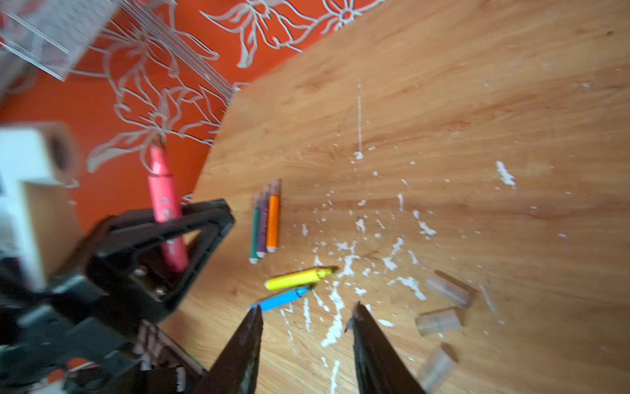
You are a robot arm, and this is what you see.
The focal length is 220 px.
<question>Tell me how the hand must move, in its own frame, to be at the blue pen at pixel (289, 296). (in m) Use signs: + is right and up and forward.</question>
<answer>(-0.022, -0.175, 0.152)</answer>
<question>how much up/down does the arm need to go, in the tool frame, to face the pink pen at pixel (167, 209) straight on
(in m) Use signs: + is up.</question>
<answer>0.006</answer>
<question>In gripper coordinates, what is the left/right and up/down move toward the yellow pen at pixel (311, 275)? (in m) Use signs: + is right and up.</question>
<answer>(0.008, -0.144)</answer>
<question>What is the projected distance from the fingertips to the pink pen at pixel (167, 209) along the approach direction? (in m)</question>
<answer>0.073</answer>
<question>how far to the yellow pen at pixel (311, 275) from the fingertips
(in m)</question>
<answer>0.213</answer>
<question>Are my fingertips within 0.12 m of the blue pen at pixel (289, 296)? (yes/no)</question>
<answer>No</answer>
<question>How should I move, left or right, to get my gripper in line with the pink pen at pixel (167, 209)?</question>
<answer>left</answer>
